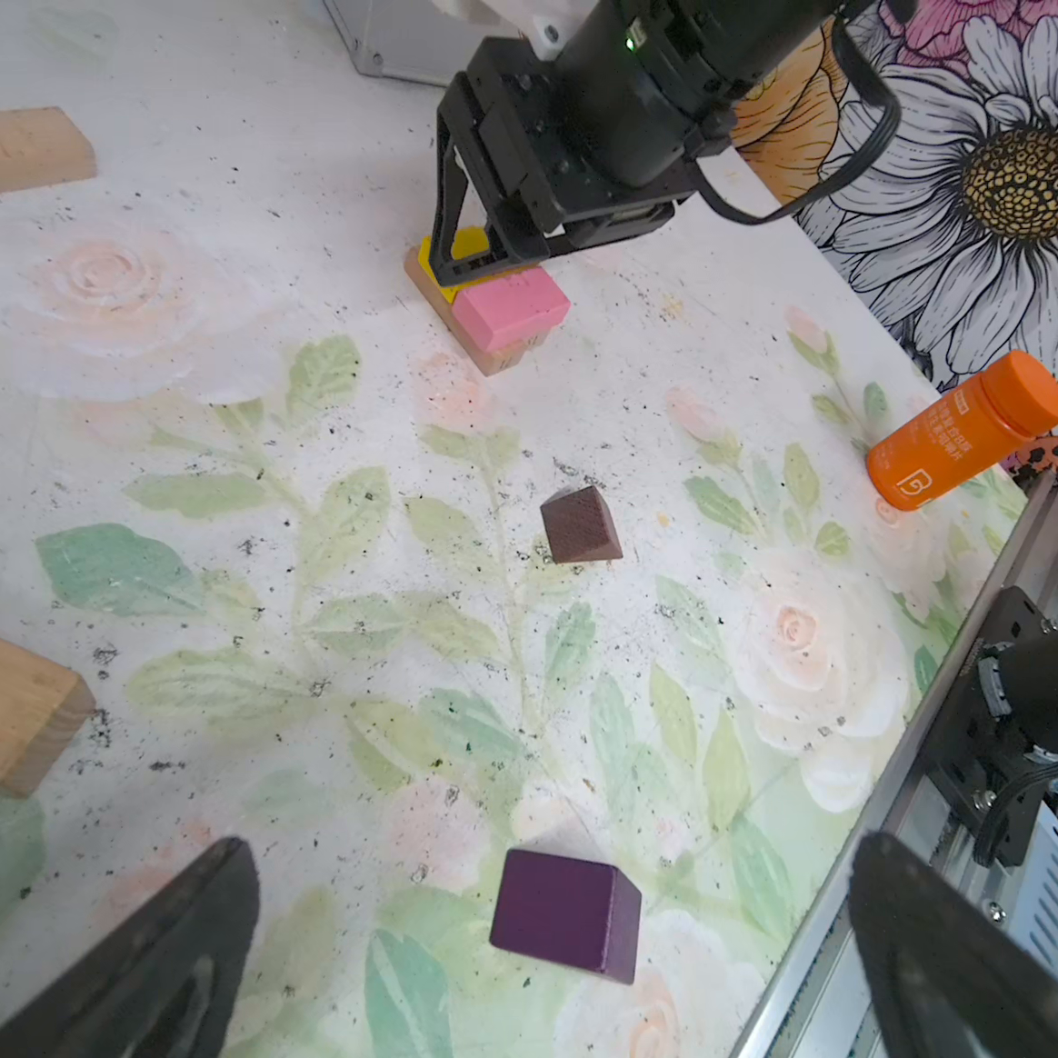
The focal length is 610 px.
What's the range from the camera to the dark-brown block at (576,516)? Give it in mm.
296 mm from the camera.
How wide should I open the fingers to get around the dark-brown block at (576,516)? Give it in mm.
32 mm or so.
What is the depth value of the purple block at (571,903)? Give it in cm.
Around 20.8 cm.
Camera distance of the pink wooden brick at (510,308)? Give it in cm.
About 31.5 cm from the camera.
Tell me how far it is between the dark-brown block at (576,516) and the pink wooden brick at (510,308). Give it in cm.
I'd say 10.7 cm.
